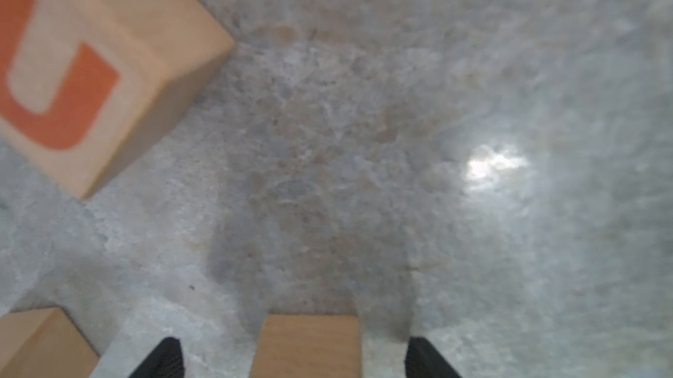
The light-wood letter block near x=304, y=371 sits 0.3 in from the gripper's fingertips.
